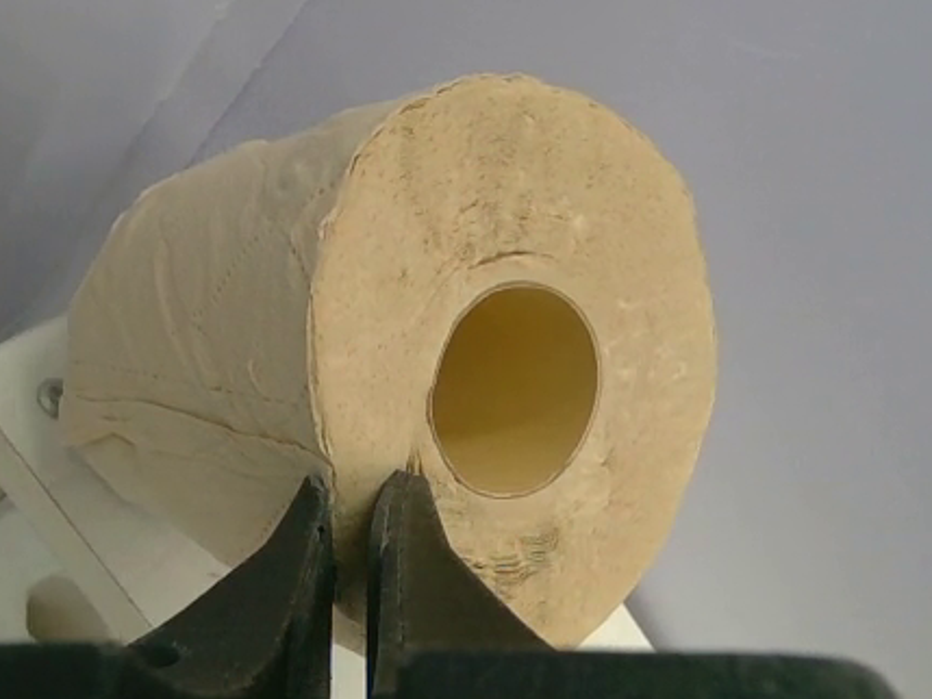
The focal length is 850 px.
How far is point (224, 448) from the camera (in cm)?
15.3
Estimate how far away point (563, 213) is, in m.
0.146
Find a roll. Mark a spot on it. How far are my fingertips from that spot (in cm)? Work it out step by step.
Where the fingertips would meet: pixel (364, 495), depth ≈ 14.9 cm
Roll: pixel (448, 281), depth ≈ 13.6 cm
Forward = object depth − fingertip depth = 13.6 − 14.9 = -1.3 cm
Right of the fingertips ≈ 1.4 cm
Down from the fingertips ≈ -3.6 cm
Distance = √(forward² + right² + down²) = √((-1.3)² + 1.4² + (-3.6)²) = 4.1 cm
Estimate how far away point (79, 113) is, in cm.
36.7
